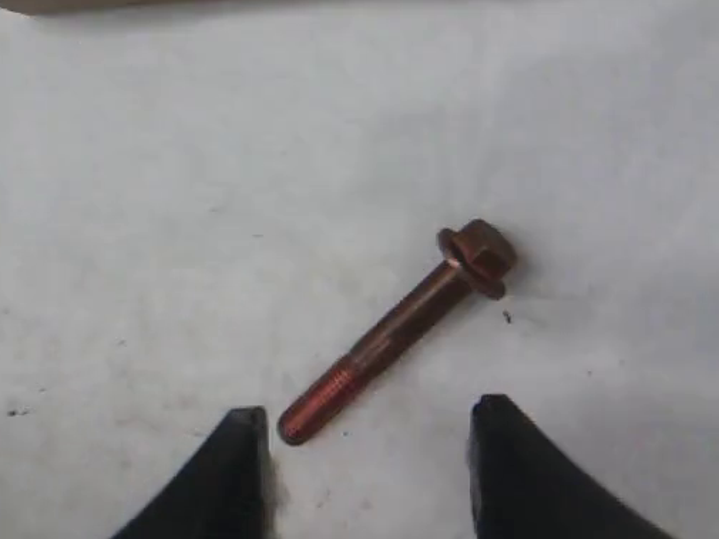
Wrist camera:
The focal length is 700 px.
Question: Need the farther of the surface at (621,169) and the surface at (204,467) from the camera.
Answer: surface at (621,169)

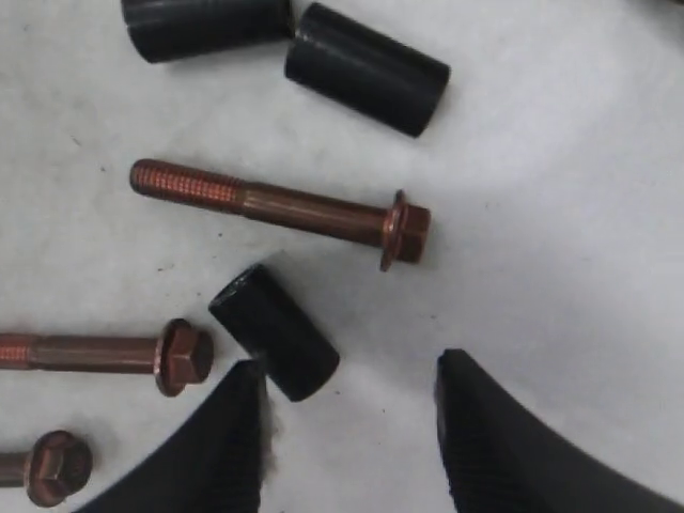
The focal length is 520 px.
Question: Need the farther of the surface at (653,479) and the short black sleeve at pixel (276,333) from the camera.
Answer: surface at (653,479)

